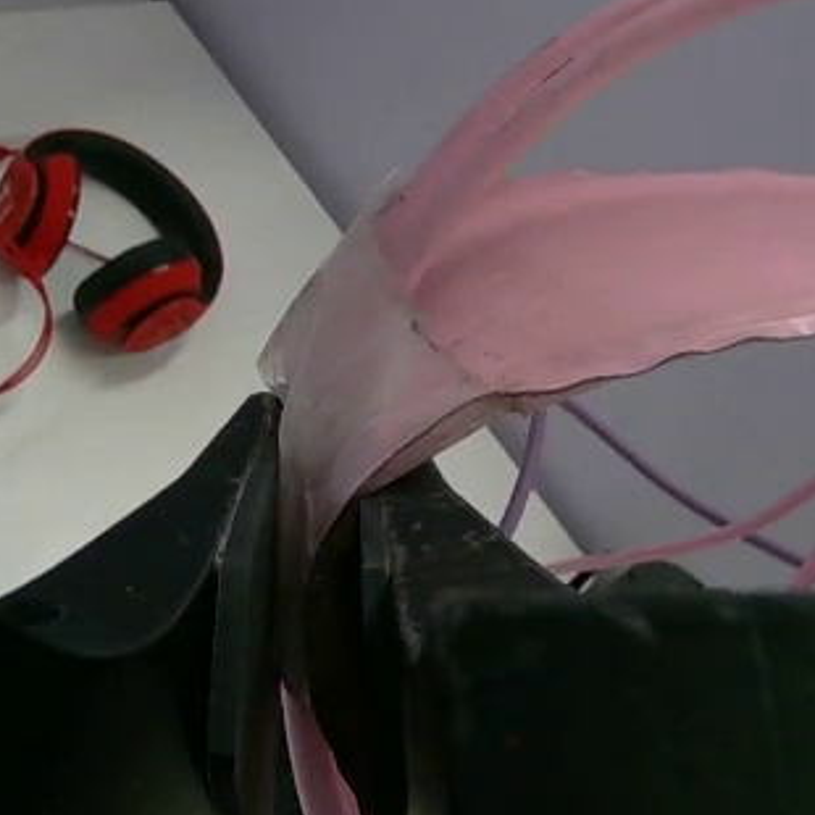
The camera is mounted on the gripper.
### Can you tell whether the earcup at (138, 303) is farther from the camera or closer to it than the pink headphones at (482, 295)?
farther

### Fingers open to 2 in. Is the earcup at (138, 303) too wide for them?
yes

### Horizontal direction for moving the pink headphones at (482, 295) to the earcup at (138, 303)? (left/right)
left

